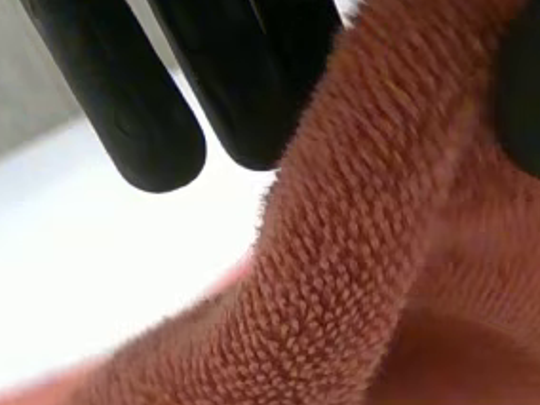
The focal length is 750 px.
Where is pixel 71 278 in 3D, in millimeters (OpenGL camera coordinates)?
(-112, -43, -446)

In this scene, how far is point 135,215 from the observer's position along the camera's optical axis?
487mm

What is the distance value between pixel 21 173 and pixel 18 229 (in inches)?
5.27

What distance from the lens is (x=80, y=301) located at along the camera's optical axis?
419 mm

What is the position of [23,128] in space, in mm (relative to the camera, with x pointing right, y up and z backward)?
(-235, 72, -750)

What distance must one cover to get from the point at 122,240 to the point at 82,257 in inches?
1.02

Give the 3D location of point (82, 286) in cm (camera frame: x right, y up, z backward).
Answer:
(-10.3, -4.6, -43.4)

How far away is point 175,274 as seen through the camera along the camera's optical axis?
402 mm

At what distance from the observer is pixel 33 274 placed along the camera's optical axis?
47.1 centimetres

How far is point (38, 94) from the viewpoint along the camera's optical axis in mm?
749

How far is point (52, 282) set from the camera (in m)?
0.454

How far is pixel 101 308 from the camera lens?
40.2 centimetres

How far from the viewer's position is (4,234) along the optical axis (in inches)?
21.67

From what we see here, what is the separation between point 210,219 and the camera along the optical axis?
44.0cm
